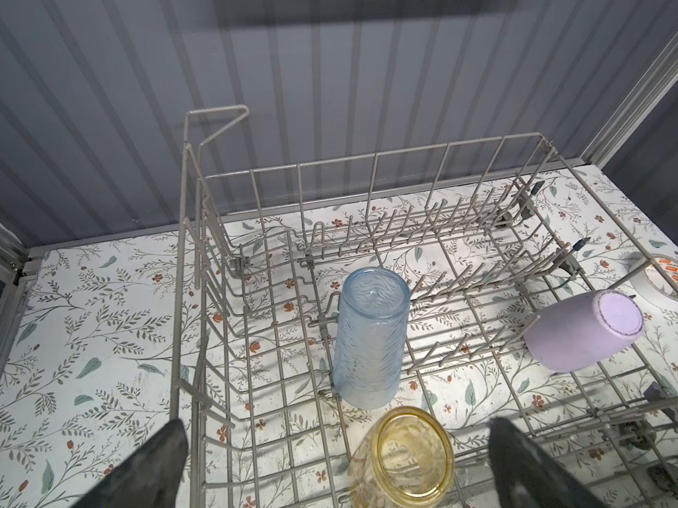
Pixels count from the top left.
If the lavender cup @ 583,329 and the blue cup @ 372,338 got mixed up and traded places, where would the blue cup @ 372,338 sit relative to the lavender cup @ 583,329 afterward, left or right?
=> Right
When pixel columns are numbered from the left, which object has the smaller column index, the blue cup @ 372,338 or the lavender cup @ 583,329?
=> The blue cup
